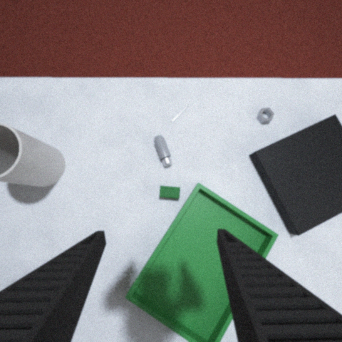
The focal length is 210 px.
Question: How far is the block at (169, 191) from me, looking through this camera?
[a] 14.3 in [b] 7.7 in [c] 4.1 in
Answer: [a] 14.3 in

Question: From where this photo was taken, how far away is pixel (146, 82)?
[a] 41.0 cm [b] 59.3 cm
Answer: [a] 41.0 cm

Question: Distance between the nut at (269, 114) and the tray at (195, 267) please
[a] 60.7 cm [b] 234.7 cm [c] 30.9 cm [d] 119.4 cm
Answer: [c] 30.9 cm

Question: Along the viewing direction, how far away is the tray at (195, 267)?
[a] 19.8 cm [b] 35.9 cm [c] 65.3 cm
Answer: [b] 35.9 cm

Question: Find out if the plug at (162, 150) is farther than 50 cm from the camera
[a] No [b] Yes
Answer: [a] No

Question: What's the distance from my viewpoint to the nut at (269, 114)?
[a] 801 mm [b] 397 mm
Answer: [b] 397 mm

